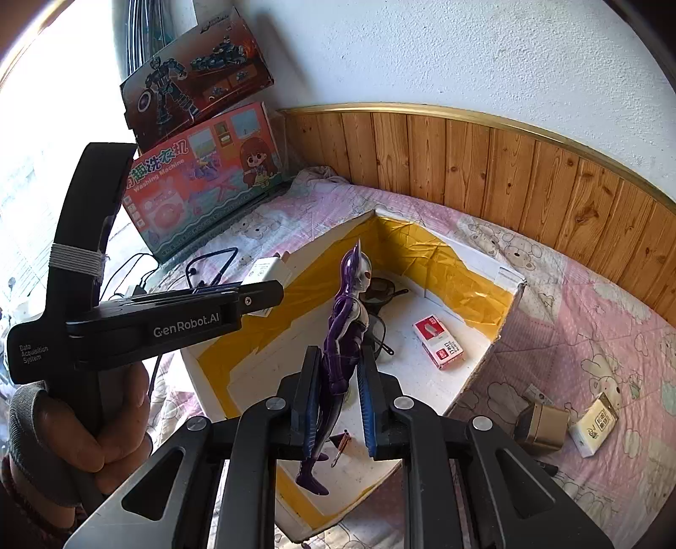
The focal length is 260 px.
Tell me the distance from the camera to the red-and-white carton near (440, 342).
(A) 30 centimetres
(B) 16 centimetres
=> A
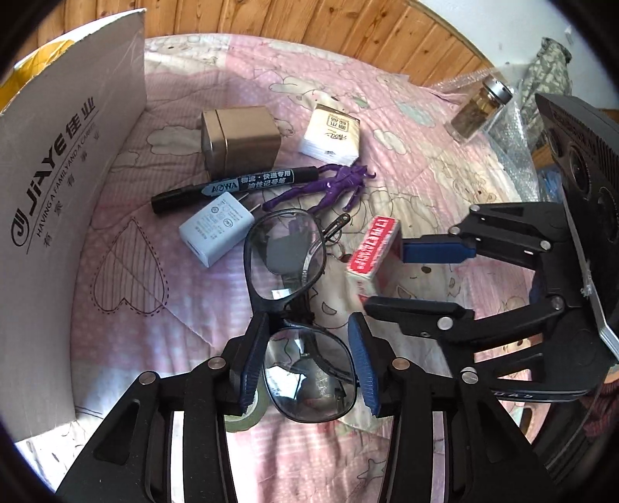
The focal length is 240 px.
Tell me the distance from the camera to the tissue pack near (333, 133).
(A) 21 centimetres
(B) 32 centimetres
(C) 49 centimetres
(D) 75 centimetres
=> A
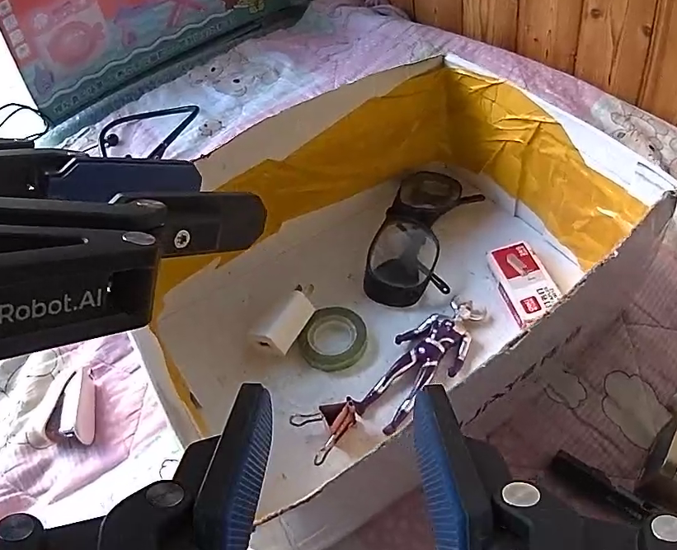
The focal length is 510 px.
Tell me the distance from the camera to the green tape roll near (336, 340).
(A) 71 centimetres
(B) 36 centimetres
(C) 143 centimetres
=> B
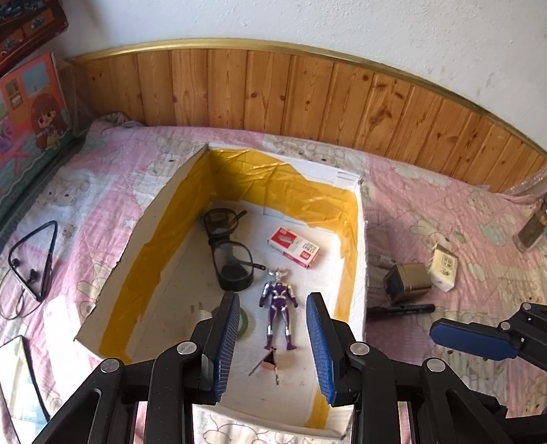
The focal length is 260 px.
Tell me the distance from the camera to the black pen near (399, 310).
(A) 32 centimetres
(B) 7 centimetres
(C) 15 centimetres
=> A
